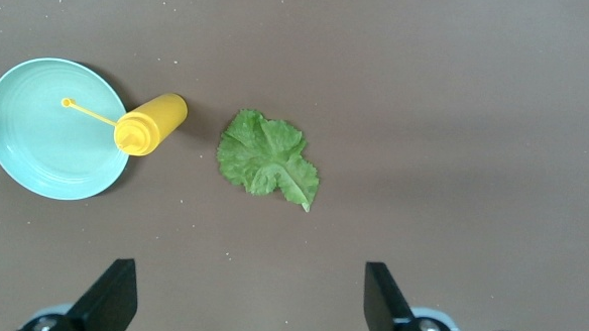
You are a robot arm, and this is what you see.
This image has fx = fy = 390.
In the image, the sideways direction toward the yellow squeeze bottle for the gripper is left.
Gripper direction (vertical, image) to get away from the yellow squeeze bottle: down.
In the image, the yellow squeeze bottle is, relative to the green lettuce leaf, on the left.
